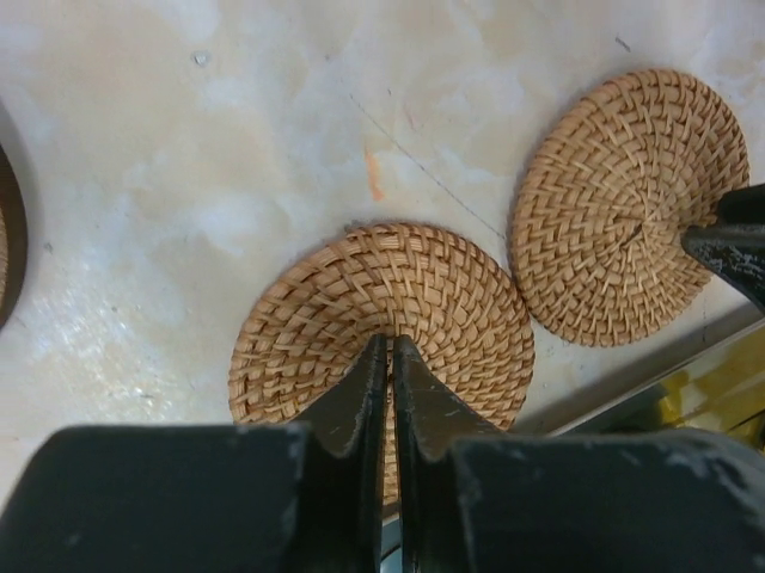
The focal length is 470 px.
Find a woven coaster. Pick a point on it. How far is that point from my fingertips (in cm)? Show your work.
Where the fingertips would meet: pixel (391, 347), depth: about 14.9 cm
Woven coaster: pixel (638, 164), depth: about 15.9 cm
Forward = object depth - fingertip depth = 15.9 - 14.9 = 1.0 cm
Right of the fingertips: about 8.5 cm
Down from the fingertips: about -6.1 cm
Straight-line distance = sqrt(forward^2 + right^2 + down^2) = sqrt(1.0^2 + 8.5^2 + (-6.1)^2) = 10.5 cm
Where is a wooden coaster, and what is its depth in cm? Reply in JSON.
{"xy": [12, 208], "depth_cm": 11.3}
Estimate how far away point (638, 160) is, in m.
0.16
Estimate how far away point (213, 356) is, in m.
0.14
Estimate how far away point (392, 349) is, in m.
0.15
